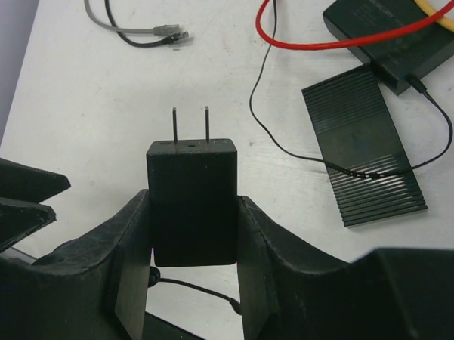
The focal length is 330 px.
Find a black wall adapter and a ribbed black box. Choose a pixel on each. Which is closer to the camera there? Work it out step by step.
Black wall adapter: at (192, 168), depth: about 12.4 cm
Ribbed black box: at (363, 154), depth: about 28.7 cm
Compare the depths: 12.4 < 28.7
Closer to the camera: black wall adapter
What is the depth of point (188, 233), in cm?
12.9
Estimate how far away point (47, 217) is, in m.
0.25
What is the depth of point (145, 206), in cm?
12.3
